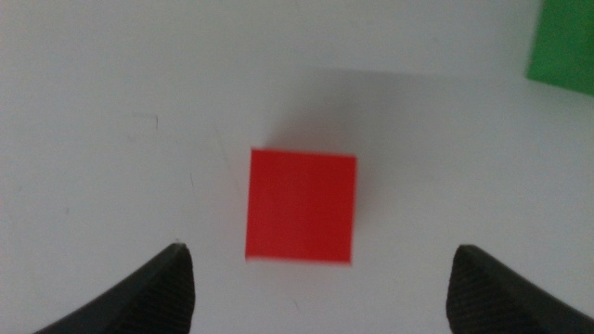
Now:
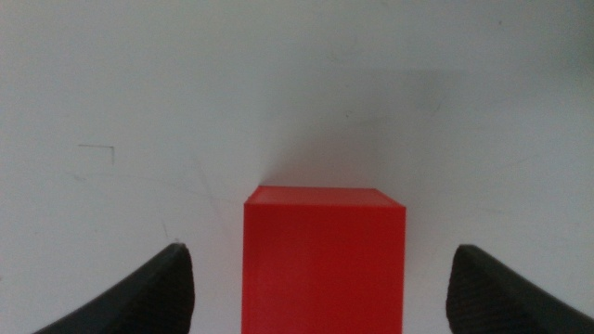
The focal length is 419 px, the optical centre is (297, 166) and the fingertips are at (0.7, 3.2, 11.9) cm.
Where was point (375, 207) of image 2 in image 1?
[336, 156]
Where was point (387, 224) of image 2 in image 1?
[343, 171]
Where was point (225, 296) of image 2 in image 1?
[233, 231]
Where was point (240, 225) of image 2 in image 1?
[246, 178]
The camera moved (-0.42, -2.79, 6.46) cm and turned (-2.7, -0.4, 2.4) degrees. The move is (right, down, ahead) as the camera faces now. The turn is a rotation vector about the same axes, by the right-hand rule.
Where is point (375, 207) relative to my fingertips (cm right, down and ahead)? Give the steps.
Same point in image 1: (336, 156)
Lens distortion: small
Without the rotation = (336, 156) rotated by (2.7, 0.4, -2.4) degrees = (338, 135)
Shift in y = 135 - 207 = -72 px
Pixels from centre = 135 - 166 = -31 px
Depth = (focal length × move down - pixels from centre × move ahead) / shift = (419 × (-2.79) - (-31) × 6.46) / (-72) = (-1169.01 - (-200.26)) / (-72) = -968.75 / (-72) = 13.5 cm
Right of the camera = (x - centre x) × depth / focal length = (375 - 297) × 13.5 / 419 = 2.5 cm
Down from the camera = (y - centre y) × depth / focal length = (207 - 166) × 13.5 / 419 = 1.3 cm
Offset = (right, down, depth) - fingertips = (2.5, 1.3, 13.5) - (0.7, 3.2, 11.9) = (1.8, -1.9, 1.6) cm
Is that point where the fingertips would close? no
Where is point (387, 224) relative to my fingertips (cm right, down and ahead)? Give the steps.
Same point in image 1: (343, 171)
Lens distortion: small
Without the rotation = (343, 171) rotated by (2.7, 0.4, -2.4) degrees = (346, 149)
Shift in y = 149 - 224 = -75 px
Pixels from centre = 149 - 166 = -17 px
Depth = (focal length × move down - pixels from centre × move ahead) / shift = (419 × (-2.79) - (-17) × 6.46) / (-75) = (-1169.01 - (-109.82)) / (-75) = -1059.19 / (-75) = 14.1 cm
Right of the camera = (x - centre x) × depth / focal length = (387 - 297) × 14.1 / 419 = 3.0 cm
Down from the camera = (y - centre y) × depth / focal length = (224 - 166) × 14.1 / 419 = 2.0 cm
Offset = (right, down, depth) - fingertips = (3.0, 2.0, 14.1) - (0.7, 3.2, 11.9) = (2.3, -1.2, 2.2) cm
Is that point where the fingertips would close? no
